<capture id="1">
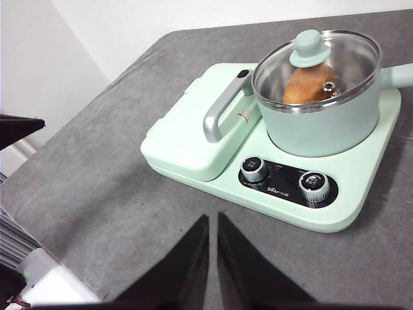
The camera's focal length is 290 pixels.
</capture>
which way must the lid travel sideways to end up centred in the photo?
left
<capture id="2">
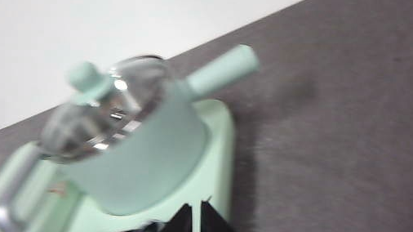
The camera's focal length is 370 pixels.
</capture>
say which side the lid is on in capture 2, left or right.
left
